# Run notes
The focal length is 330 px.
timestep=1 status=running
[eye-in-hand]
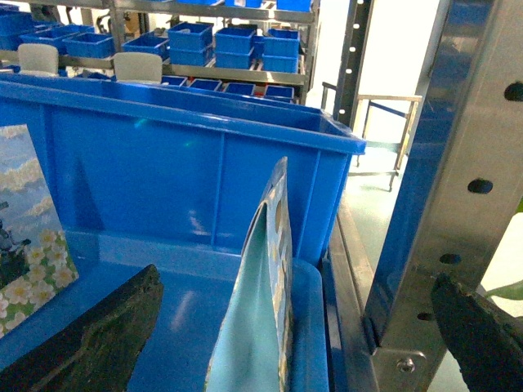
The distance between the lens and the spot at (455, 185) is one hundred seventy-eight millimetres.
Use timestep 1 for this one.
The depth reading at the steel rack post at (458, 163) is one hundred seventy-three millimetres.
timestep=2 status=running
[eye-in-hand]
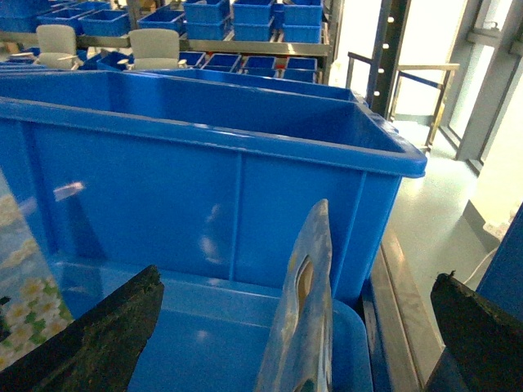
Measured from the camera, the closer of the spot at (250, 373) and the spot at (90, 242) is the spot at (250, 373).
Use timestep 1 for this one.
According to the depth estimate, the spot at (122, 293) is eighty-four millimetres from the camera.
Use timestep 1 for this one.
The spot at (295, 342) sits two hundred eighty-three millimetres from the camera.
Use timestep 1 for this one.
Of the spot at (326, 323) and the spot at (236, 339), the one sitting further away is the spot at (326, 323).
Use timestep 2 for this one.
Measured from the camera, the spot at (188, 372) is two hundred sixty-three millimetres away.
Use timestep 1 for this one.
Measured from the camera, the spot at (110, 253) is three hundred seventy-six millimetres away.
